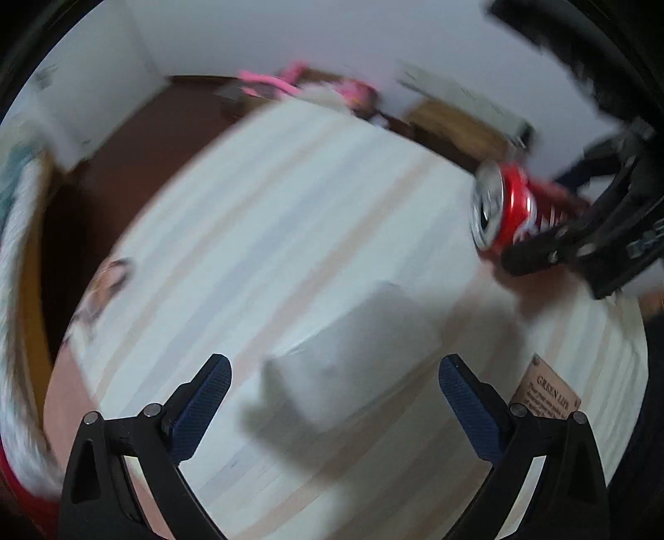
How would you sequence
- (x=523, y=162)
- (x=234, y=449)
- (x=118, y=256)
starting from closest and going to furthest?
1. (x=234, y=449)
2. (x=118, y=256)
3. (x=523, y=162)

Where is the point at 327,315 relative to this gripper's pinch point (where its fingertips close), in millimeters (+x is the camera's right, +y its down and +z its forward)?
(-5, -13, 36)

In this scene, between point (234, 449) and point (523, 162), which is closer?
point (234, 449)

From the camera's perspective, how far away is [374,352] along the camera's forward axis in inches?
6.22

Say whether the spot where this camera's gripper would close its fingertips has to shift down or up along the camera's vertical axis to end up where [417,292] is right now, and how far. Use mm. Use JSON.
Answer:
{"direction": "up", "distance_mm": 28}

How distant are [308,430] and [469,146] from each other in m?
0.694

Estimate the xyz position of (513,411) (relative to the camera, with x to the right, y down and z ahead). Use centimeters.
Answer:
(5.9, 4.2, 6.0)

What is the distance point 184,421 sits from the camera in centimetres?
6.3

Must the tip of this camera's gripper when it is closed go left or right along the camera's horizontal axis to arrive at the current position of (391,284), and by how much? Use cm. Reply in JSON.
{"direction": "right", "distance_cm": 4.0}

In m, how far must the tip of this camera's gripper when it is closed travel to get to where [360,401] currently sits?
0.048

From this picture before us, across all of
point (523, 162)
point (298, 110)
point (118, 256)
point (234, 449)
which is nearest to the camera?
point (234, 449)

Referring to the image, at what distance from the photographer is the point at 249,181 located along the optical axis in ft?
0.700

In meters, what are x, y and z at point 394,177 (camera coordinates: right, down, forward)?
(0.052, -0.091, 0.205)

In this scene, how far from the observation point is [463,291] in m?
0.168

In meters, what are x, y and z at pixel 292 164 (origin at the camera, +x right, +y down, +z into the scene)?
(-0.040, -0.110, 0.216)

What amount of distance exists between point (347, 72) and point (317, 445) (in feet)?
3.192

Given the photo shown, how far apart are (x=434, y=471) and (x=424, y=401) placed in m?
0.054

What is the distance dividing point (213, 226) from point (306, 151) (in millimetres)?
112

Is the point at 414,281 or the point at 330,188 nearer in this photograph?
the point at 414,281

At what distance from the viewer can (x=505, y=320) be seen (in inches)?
6.25

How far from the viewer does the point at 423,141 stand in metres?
0.583

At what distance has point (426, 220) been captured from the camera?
189mm

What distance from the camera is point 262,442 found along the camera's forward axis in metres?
0.142

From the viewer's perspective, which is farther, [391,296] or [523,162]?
[523,162]

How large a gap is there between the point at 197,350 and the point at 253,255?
3.33 inches

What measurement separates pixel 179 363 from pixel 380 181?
0.728 feet

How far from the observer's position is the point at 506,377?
0.144m
